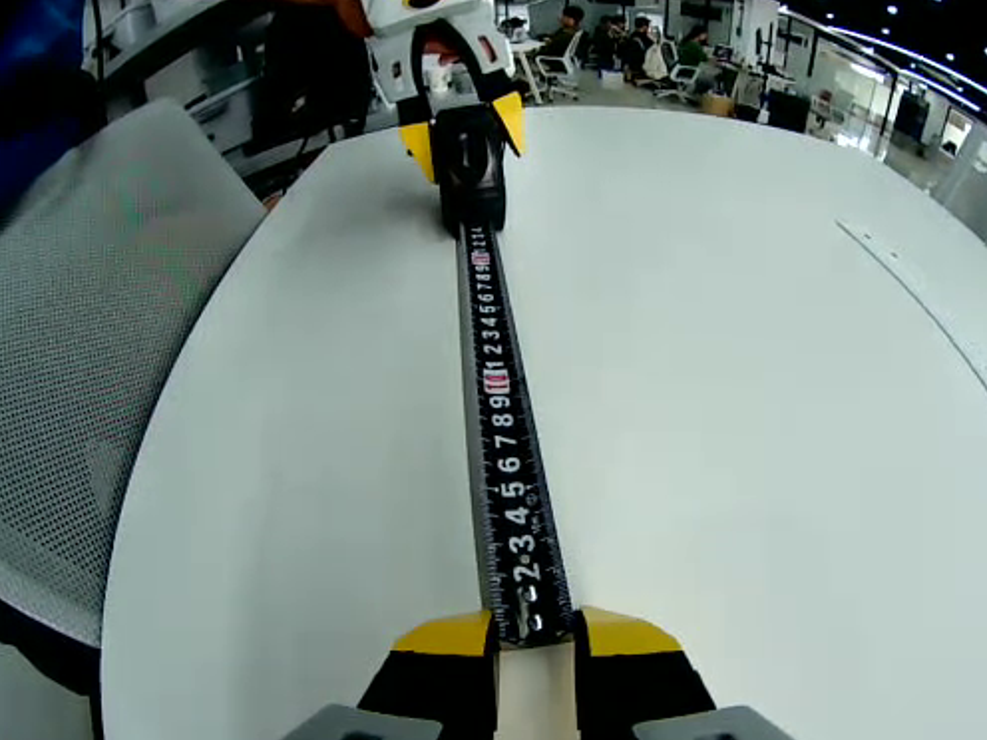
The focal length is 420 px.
> How broad is the tape measure near x=520, y=554?
Around 24 mm.
> From this vantage point, how far off is the tape measure near x=520, y=554?
Around 122 mm.
